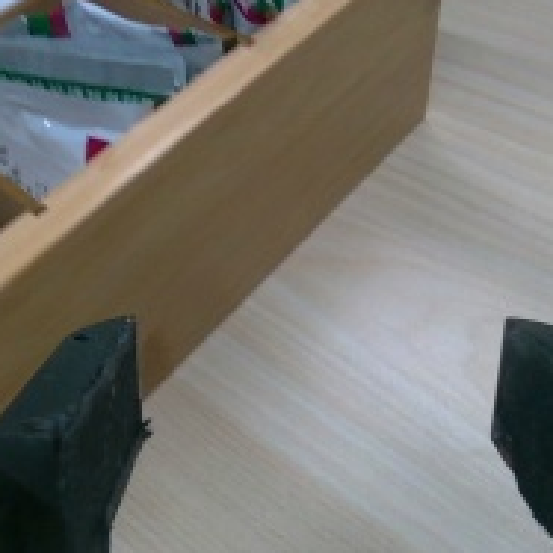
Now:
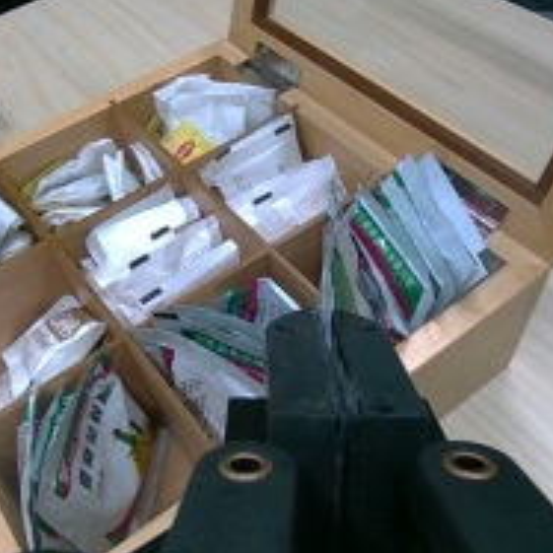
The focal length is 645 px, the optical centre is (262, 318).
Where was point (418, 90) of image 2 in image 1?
out of view
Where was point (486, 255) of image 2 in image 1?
out of view
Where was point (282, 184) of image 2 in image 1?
out of view
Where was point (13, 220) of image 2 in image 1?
out of view
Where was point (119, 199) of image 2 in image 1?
out of view
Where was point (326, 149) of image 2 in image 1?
out of view
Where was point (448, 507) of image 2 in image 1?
on the gripper
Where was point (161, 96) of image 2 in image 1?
out of view
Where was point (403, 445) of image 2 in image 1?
on the gripper
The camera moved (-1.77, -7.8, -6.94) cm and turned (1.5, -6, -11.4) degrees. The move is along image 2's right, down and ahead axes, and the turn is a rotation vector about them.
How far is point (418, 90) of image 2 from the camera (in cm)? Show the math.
Same point in image 1: out of view, so can't triangulate
Estimated depth ≈ 30.3 cm
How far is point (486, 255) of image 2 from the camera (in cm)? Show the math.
Same point in image 1: out of view, so can't triangulate
Estimated depth ≈ 23.7 cm
